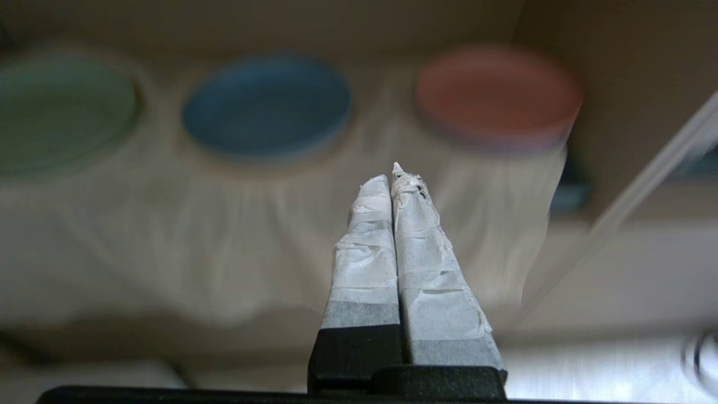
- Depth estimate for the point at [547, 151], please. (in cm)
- Somewhere near 39.6cm.
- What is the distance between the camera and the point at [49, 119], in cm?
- That's 41.4cm.
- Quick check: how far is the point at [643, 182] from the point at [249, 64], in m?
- Roughly 0.492m.
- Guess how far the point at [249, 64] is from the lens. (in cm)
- Approximately 46.9cm.
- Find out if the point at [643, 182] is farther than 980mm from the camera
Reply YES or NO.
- NO.
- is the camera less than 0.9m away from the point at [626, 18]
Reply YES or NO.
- YES.
